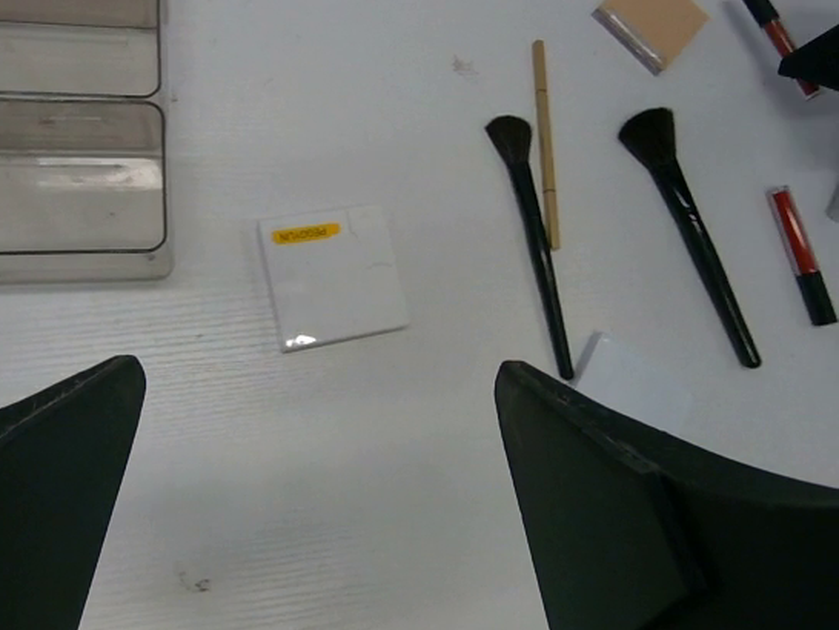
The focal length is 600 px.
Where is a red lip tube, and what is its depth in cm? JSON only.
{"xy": [810, 280], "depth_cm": 41.8}
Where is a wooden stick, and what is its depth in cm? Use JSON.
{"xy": [540, 45], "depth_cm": 41.8}
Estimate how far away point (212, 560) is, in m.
0.311
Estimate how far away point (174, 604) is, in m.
0.303
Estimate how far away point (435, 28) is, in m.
0.406
